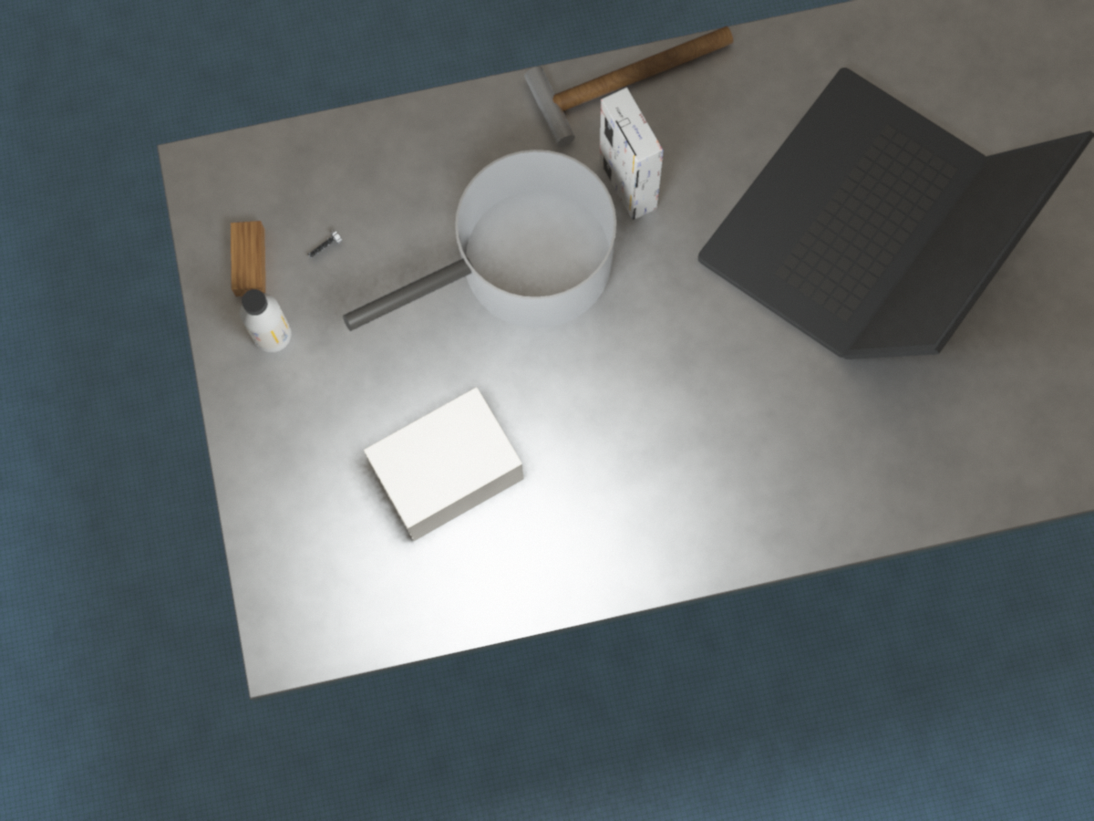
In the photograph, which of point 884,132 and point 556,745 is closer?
point 884,132

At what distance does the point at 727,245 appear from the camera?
6.983 feet

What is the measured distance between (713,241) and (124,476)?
127.9cm

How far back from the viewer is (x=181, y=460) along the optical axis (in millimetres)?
2905

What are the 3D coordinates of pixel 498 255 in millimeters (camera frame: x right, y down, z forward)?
(-64, -202, 2139)

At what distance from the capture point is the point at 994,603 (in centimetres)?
280.7

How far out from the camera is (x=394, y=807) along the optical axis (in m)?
2.730

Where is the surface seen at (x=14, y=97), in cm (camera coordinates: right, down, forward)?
(-101.3, -59.5, 311.3)

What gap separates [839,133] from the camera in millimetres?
2170

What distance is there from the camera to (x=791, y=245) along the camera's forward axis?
2127 millimetres

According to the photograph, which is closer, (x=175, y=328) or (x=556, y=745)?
(x=556, y=745)

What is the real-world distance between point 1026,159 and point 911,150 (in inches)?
6.50

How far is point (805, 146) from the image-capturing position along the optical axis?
216.6 centimetres

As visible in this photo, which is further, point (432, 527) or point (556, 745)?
point (556, 745)

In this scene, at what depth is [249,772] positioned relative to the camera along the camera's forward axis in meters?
2.750

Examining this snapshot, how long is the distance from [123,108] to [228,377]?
3.927 feet

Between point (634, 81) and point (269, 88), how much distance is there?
44.49 inches
